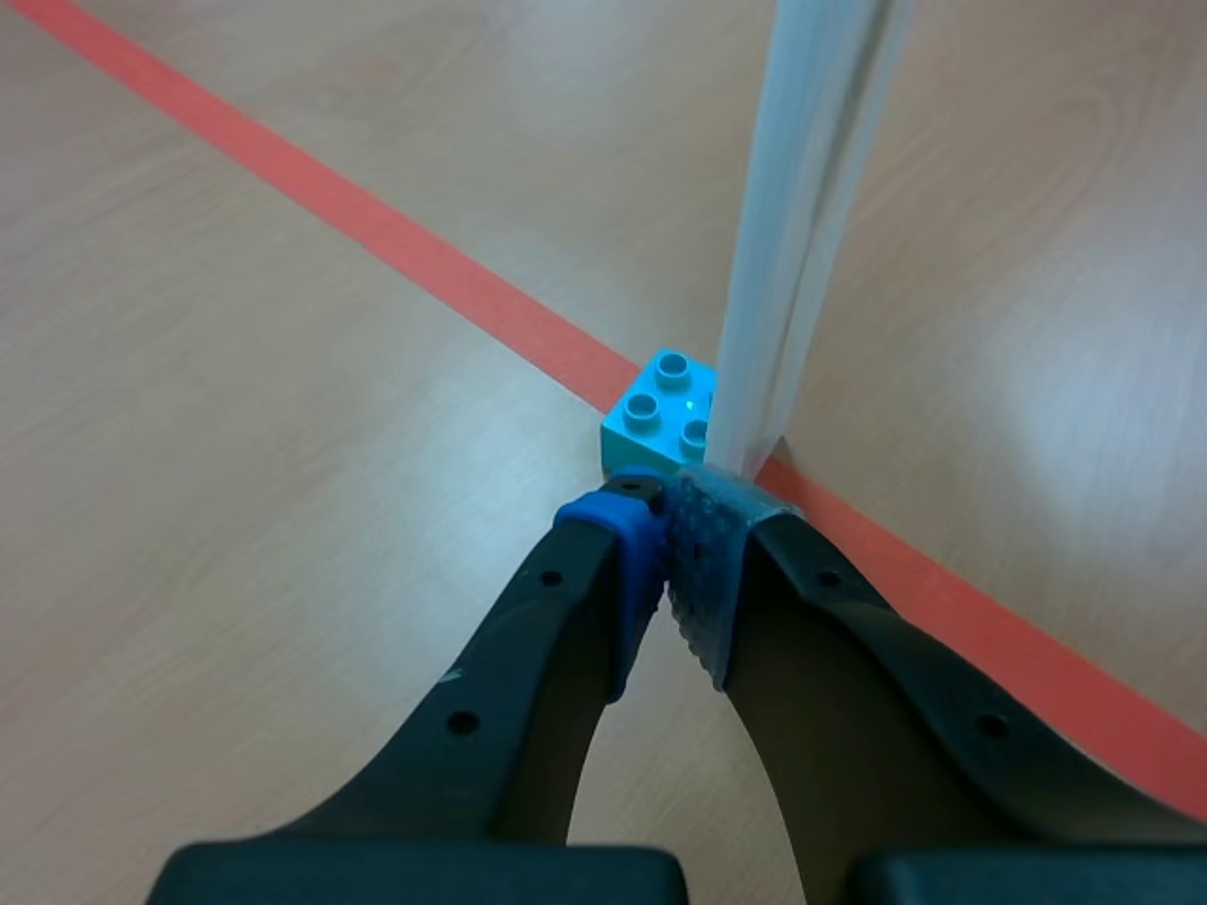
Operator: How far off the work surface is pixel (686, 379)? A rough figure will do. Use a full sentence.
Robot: Measured up from the work surface, pixel (686, 379) is at 23 mm.
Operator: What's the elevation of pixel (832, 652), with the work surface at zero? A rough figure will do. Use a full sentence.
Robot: Relative to the work surface, the height of pixel (832, 652) is 95 mm.
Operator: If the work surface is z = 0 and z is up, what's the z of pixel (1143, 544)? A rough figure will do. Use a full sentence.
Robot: Pixel (1143, 544) is 0 mm above the work surface.
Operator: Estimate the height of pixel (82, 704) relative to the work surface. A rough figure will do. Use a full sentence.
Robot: Pixel (82, 704) is 0 mm above the work surface.
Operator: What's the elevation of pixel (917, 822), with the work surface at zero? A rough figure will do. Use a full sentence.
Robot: Relative to the work surface, the height of pixel (917, 822) is 99 mm.
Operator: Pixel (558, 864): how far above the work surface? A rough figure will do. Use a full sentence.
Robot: Measured up from the work surface, pixel (558, 864) is at 122 mm.
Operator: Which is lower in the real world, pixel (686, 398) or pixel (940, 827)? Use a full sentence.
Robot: The one that's lower is pixel (686, 398).
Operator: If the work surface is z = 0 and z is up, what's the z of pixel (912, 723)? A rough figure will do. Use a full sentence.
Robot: Relative to the work surface, the height of pixel (912, 723) is 105 mm.
